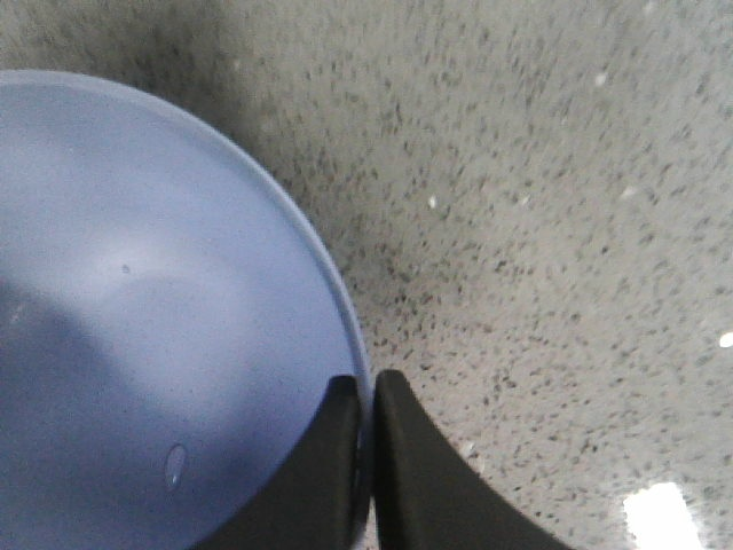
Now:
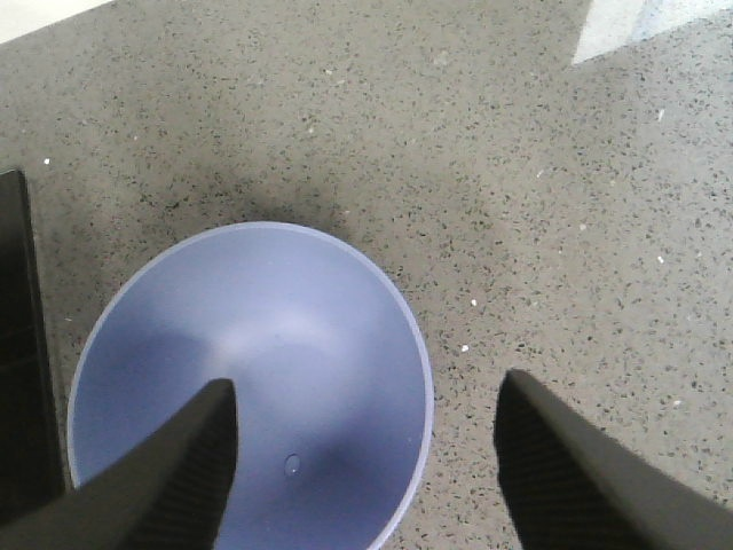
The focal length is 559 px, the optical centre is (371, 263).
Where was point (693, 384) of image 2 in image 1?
out of view
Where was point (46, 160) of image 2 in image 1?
out of view
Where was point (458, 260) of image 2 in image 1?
[409, 142]
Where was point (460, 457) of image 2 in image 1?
hidden
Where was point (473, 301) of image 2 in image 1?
[432, 207]
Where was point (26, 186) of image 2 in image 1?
out of view
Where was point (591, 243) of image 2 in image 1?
[614, 106]
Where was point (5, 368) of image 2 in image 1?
out of view
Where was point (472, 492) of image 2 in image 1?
hidden
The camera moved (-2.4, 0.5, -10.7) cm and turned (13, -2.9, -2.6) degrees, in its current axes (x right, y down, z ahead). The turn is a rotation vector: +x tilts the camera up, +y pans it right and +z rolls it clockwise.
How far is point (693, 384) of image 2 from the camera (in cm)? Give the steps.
Same point in image 1: out of view, so can't triangulate
Depth by eye ≈ 27.5 cm
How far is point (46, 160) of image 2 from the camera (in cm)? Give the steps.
Same point in image 1: out of view, so can't triangulate
Depth by eye ≈ 36.9 cm
